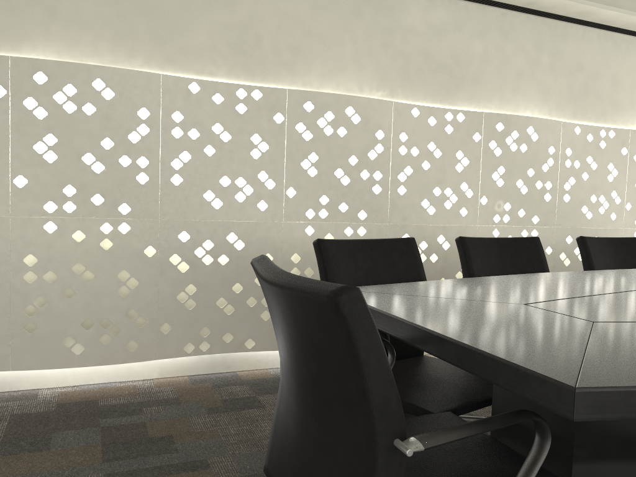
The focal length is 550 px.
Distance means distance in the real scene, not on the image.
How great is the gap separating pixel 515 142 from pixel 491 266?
1.47 metres

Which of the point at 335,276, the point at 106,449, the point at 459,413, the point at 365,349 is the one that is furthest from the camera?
the point at 106,449

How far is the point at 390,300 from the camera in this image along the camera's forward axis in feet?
3.91

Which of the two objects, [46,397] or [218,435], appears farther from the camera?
[46,397]

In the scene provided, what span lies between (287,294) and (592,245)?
6.48 feet

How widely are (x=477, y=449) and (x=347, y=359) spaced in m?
0.49

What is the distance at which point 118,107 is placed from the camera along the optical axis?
94.3 inches

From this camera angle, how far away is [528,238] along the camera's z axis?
2.17 m

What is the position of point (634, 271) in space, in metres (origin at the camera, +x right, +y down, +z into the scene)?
(1.12, 0.12, 1.94)

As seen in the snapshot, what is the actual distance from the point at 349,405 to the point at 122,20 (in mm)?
2243

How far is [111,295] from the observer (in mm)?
2450

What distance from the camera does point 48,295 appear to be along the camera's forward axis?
7.72 ft

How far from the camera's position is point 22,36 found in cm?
230

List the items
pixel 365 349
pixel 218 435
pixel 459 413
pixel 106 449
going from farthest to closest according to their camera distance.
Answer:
1. pixel 218 435
2. pixel 106 449
3. pixel 459 413
4. pixel 365 349

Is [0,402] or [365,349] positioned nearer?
[365,349]

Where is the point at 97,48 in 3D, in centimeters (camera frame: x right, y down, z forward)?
(-96, -83, 241)

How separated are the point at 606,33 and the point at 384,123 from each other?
1.79 metres

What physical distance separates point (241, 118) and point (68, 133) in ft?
2.50

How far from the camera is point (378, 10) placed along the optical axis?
2.92 meters

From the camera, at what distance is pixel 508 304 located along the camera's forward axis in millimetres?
1190

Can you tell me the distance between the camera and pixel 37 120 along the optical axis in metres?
2.29

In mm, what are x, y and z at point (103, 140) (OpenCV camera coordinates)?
(-953, -435, 2447)

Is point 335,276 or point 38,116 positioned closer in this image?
point 335,276
